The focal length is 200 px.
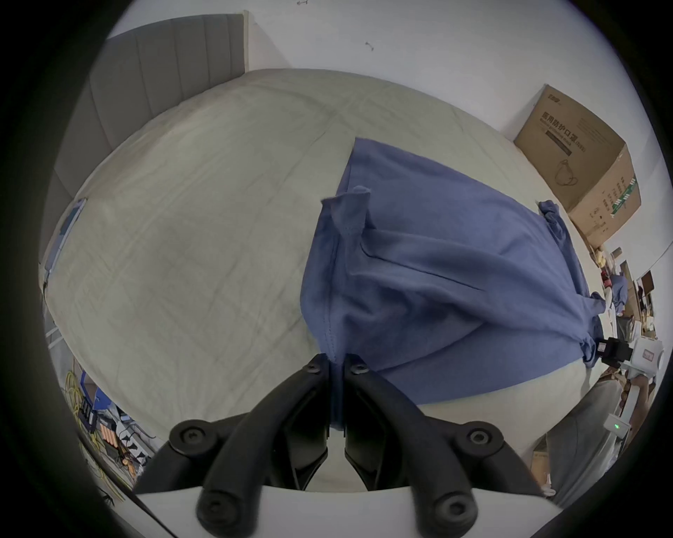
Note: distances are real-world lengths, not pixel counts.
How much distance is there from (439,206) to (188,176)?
0.294m

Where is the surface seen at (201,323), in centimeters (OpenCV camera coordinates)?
(-9.2, 3.6, 11.1)

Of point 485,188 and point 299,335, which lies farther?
point 485,188

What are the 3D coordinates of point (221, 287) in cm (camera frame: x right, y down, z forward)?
(-8.2, 1.3, 12.5)

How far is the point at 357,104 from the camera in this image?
1.076 ft

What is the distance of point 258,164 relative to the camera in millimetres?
190

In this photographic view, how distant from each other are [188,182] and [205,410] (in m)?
0.220

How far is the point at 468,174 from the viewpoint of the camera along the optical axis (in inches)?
10.09

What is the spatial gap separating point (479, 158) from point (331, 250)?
1.369ft

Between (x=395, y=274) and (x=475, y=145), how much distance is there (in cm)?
47.3

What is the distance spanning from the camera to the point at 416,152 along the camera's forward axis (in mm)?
252

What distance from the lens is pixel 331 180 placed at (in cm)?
19.0

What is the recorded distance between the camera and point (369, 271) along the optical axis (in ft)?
0.495

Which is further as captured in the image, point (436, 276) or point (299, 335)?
point (436, 276)

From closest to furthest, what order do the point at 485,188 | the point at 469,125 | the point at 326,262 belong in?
the point at 326,262 → the point at 485,188 → the point at 469,125

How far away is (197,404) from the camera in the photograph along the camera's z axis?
8.7 centimetres

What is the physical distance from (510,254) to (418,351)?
185 millimetres

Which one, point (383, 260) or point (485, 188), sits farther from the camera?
point (485, 188)

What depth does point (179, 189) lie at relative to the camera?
0.162 m

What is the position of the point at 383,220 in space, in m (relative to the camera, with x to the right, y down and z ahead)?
(0.044, -0.046, 0.181)

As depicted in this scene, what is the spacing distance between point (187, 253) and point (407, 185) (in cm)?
23.5

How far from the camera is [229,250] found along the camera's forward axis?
0.139m

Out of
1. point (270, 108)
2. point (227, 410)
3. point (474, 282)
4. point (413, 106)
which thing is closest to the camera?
point (227, 410)
